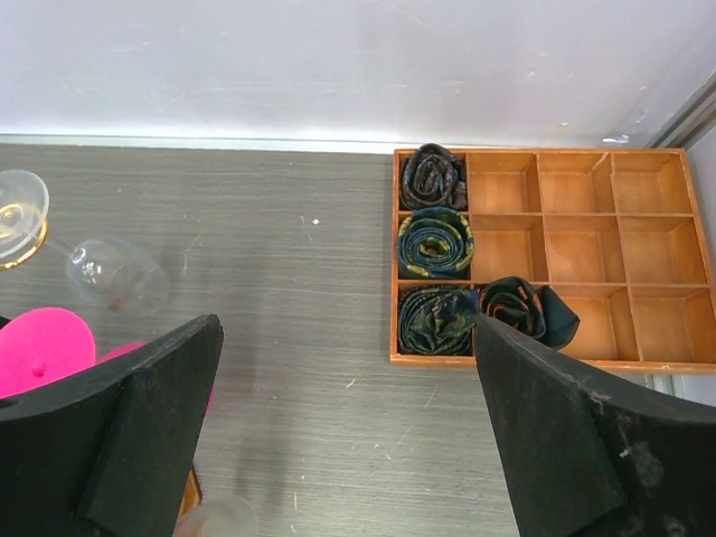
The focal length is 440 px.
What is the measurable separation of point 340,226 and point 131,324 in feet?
0.95

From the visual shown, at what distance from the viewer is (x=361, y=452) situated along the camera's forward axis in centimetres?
48.1

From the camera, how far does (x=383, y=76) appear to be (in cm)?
50.5

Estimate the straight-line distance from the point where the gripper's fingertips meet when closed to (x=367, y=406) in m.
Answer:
0.37

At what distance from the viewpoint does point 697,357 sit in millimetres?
475

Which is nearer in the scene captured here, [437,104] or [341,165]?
[437,104]

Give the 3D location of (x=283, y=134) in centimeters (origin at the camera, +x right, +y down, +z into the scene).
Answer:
(-9.6, -19.5, 61.5)

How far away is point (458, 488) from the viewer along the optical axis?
18.24 inches

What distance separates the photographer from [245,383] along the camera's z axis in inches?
20.20

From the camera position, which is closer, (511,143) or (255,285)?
(255,285)

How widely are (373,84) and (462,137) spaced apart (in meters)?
0.15

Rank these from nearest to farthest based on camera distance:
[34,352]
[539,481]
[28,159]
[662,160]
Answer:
[539,481]
[34,352]
[662,160]
[28,159]

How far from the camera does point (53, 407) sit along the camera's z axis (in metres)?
0.07

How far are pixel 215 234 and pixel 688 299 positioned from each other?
0.57 meters

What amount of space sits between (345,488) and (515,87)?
489 mm

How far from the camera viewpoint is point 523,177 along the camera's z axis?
0.57m

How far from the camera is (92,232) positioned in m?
0.59

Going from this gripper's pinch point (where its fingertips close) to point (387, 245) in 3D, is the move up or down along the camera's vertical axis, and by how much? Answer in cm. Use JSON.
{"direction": "up", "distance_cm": 5.3}

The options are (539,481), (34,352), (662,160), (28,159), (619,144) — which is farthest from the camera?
(28,159)

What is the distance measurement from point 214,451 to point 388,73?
47.2 cm

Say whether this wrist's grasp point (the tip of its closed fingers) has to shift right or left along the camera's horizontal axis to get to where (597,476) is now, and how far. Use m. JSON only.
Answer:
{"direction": "right", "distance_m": 0.045}

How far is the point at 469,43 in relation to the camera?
453 mm

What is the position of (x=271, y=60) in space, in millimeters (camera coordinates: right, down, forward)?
(-92, -242, 497)

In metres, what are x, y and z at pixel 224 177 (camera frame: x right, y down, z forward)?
(-0.176, -0.132, 0.604)

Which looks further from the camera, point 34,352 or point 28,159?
point 28,159

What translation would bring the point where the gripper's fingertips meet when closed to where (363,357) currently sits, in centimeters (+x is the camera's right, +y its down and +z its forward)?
(1.5, 8.0, 36.4)

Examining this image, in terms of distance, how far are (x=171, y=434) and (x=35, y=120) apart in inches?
28.30
